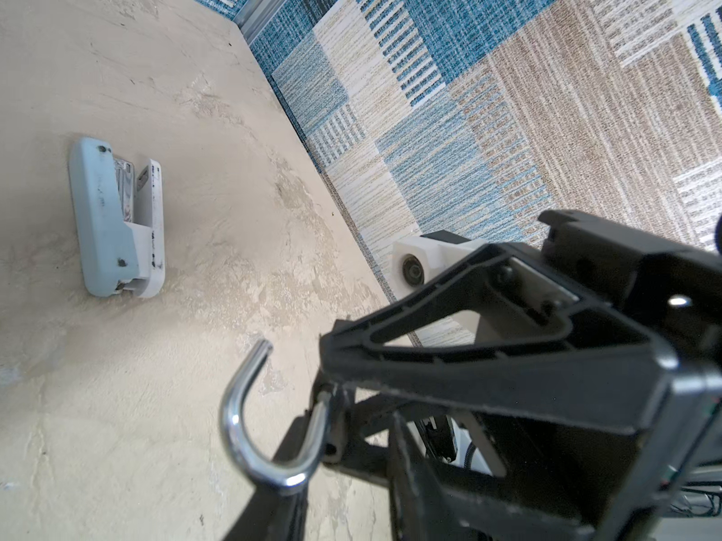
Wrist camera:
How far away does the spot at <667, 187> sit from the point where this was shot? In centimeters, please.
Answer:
approx. 43.9 centimeters
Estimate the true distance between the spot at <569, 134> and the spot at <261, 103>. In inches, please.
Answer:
approx. 18.5 inches
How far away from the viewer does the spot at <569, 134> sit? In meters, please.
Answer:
approx. 0.456 meters
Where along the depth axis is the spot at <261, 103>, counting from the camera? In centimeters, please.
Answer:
approx. 46.7 centimeters
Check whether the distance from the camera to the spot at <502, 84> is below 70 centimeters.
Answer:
yes
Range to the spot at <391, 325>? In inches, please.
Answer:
approx. 3.9 inches
